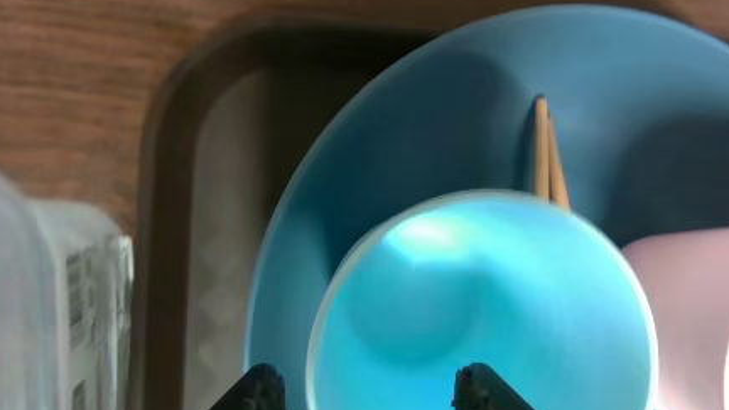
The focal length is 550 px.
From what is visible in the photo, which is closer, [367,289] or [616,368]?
[616,368]

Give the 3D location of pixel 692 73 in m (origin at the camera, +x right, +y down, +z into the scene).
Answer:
(0.108, -0.043, 0.179)

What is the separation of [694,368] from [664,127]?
0.096 meters

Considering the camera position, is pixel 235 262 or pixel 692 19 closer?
pixel 235 262

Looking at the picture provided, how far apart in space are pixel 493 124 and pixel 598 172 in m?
0.046

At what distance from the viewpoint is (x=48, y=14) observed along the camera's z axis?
18.7cm

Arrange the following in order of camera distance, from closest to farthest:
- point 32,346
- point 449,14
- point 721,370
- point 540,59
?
1. point 32,346
2. point 721,370
3. point 540,59
4. point 449,14

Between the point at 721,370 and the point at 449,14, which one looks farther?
the point at 449,14

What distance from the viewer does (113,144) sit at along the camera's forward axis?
0.190 m

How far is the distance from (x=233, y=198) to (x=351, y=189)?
0.048 metres

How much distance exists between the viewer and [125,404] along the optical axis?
18.6cm

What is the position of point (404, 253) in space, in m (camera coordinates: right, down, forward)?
(0.014, 0.017, 0.192)

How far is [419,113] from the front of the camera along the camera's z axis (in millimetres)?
174

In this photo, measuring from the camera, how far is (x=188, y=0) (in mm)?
193

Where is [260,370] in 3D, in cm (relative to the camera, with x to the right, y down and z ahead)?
(-1.7, 2.7, 8.9)

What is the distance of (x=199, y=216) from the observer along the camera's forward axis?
19.1 centimetres

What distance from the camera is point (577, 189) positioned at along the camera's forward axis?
0.205 metres

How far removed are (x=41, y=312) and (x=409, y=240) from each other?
118 millimetres

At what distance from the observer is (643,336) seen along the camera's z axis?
11.9 cm

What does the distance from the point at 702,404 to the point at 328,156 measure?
11.2 cm

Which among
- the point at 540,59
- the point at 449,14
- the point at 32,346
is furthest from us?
the point at 449,14

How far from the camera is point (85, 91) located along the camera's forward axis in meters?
0.189

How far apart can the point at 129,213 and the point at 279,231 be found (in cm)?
7.5
